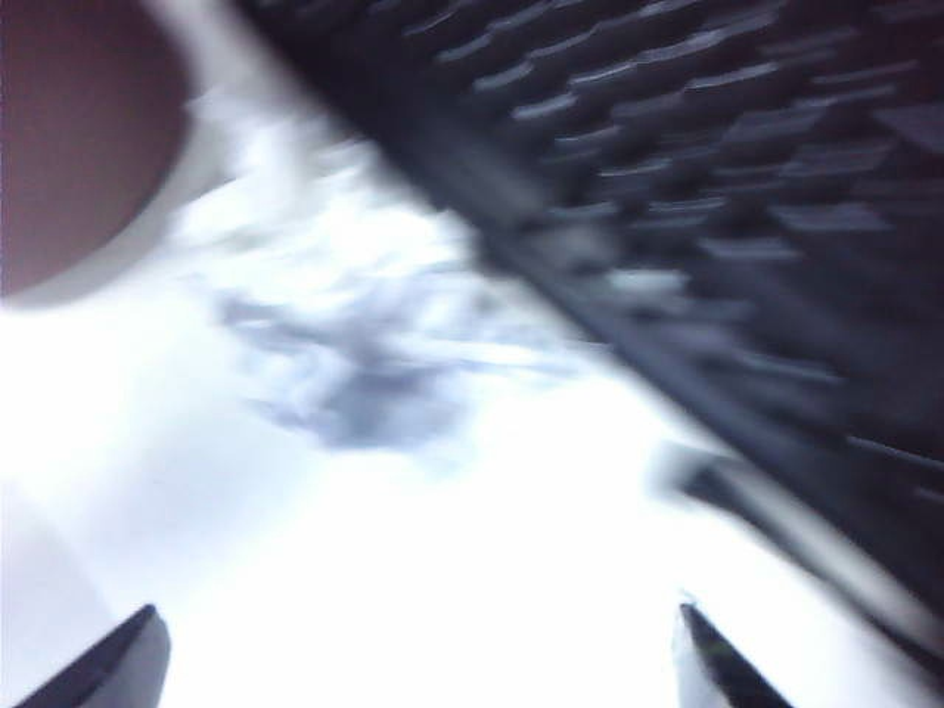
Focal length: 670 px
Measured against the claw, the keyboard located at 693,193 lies right.
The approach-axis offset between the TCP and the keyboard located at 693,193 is 129 millimeters.
